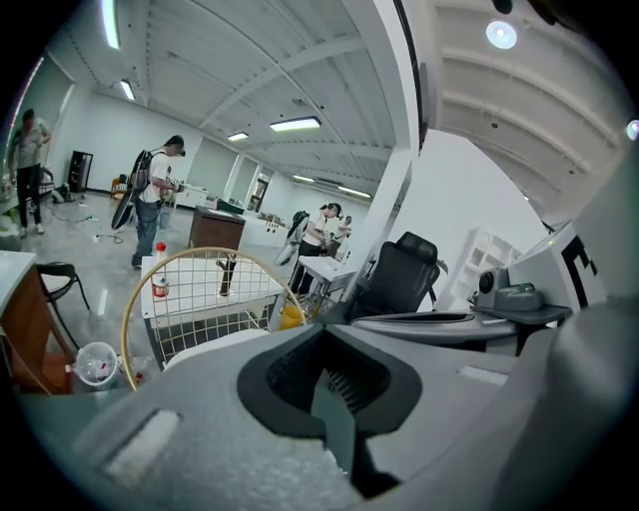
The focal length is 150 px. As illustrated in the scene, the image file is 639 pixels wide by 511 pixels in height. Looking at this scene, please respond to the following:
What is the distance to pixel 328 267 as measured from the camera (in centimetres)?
166.1

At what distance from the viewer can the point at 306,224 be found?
1923 mm

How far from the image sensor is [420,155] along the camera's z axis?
228.6cm

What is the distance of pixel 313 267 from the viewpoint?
148.3 cm

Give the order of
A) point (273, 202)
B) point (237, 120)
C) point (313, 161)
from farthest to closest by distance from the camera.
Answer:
point (273, 202)
point (313, 161)
point (237, 120)

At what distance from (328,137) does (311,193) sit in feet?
8.979

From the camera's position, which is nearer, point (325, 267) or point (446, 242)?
point (325, 267)

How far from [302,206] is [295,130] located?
2.831 m

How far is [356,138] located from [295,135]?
5.033ft

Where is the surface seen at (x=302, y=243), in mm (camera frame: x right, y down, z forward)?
(-241, -113, 1952)

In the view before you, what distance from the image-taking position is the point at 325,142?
2.845 metres

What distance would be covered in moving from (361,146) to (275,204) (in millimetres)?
3927

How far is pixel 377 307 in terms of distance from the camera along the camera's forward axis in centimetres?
104.6

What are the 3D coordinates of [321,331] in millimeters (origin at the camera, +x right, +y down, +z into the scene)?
(1, 55, 96)

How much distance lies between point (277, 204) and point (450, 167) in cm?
529.0

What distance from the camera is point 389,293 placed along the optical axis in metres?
1.048

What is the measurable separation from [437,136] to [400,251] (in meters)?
3.003

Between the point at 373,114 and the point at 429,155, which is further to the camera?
the point at 429,155

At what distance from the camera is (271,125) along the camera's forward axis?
2.182 m

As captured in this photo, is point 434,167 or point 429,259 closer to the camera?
point 429,259

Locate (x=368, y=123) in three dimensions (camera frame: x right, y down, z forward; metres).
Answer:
(0.701, -1.870, 1.753)

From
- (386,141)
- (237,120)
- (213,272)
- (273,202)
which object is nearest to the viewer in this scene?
(213,272)

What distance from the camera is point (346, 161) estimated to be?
10.796 ft
